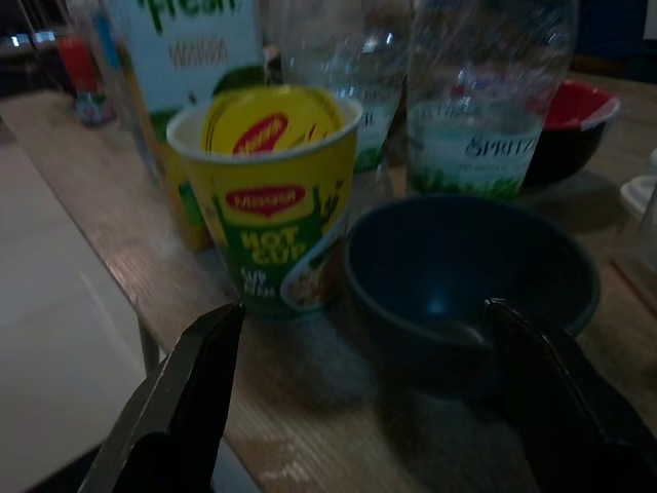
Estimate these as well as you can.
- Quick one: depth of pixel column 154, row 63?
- About 22.2 centimetres.
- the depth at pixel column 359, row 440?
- Depth: 18.1 centimetres.
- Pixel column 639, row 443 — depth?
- I'd say 6.2 centimetres.
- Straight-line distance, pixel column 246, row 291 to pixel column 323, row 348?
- Looks like 5.2 centimetres.
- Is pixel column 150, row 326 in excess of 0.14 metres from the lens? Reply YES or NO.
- YES
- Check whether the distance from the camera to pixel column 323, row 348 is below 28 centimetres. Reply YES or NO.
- YES
